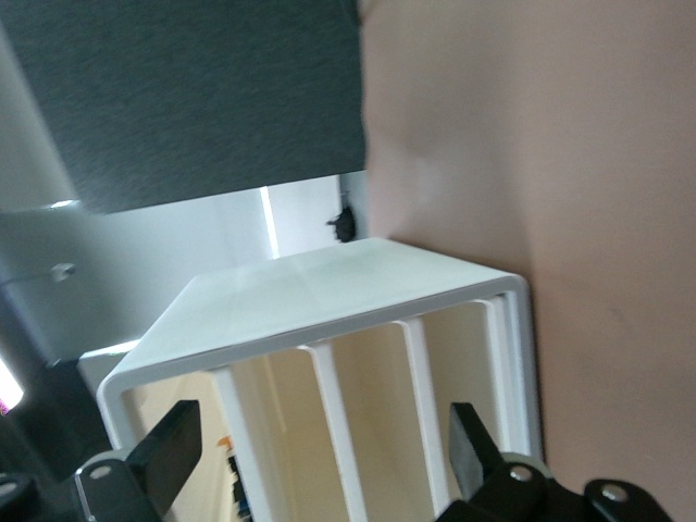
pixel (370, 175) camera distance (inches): 26.7
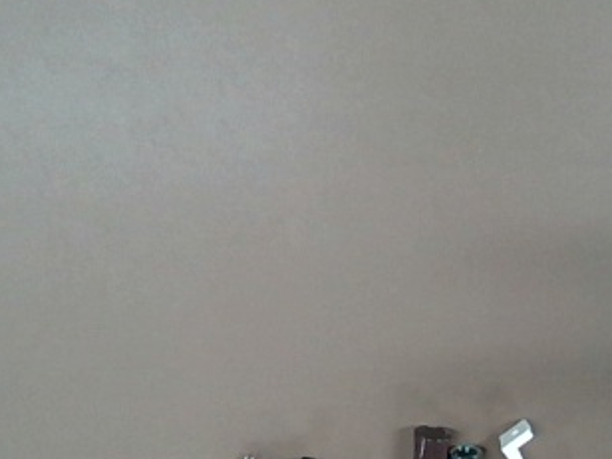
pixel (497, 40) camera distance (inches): 21.7
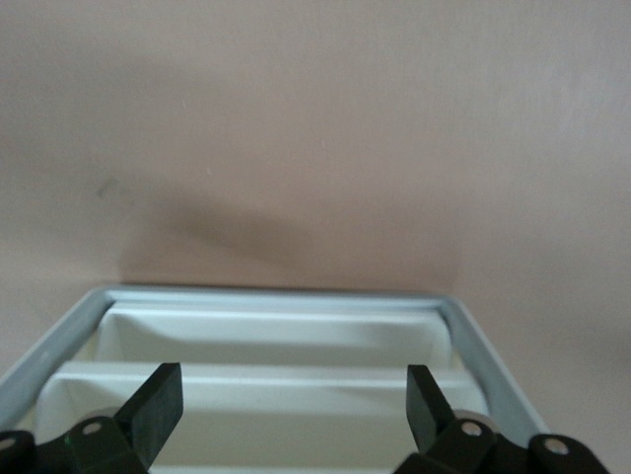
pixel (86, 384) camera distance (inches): 8.6
